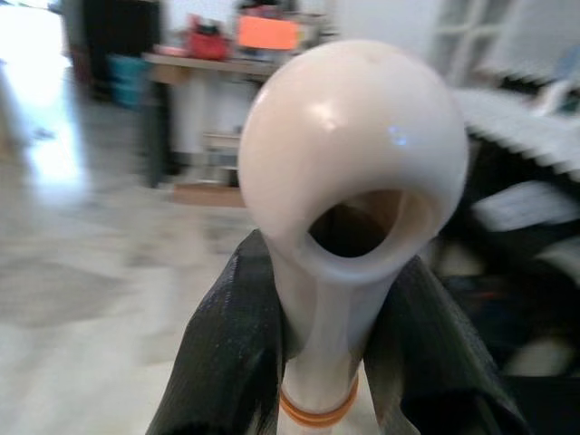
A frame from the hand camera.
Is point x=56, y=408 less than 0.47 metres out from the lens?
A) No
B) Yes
A) No
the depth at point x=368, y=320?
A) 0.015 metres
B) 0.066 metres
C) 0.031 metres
B) 0.066 metres
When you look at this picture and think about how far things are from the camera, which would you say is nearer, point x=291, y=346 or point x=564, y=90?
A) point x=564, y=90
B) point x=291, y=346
B) point x=291, y=346
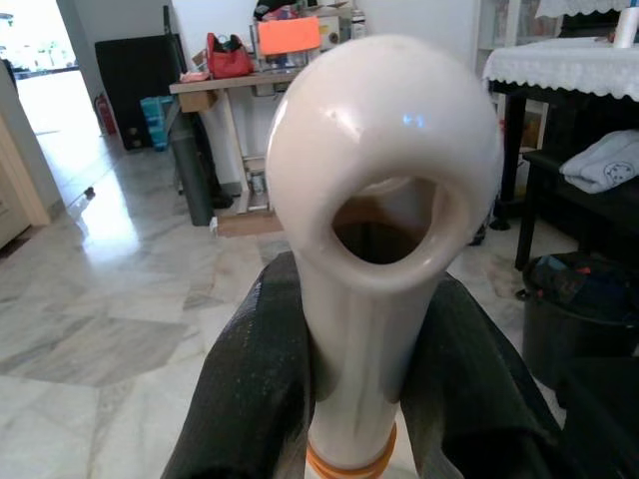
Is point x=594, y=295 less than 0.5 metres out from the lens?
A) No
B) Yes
A) No
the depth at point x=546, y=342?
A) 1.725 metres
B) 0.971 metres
B) 0.971 metres
